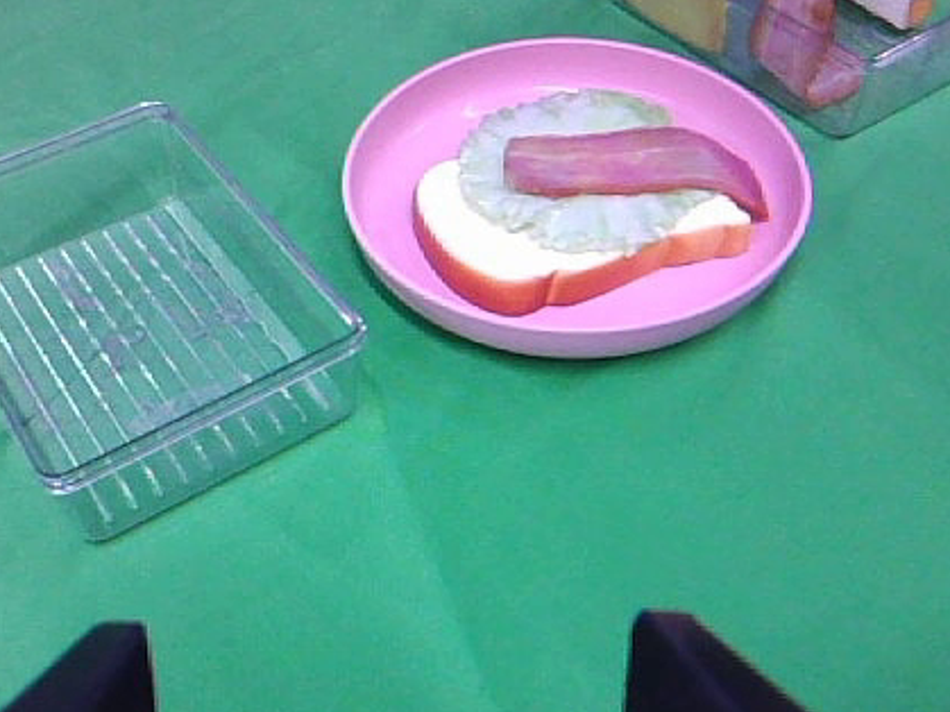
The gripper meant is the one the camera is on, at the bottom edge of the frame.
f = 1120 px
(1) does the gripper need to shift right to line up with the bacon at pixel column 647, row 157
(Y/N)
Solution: Y
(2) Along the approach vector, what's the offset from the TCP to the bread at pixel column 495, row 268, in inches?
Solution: 14.7 in
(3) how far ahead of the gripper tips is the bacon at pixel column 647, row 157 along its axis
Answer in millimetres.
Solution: 421 mm
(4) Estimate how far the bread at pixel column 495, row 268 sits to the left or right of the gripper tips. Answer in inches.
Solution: Right: 2.1 in
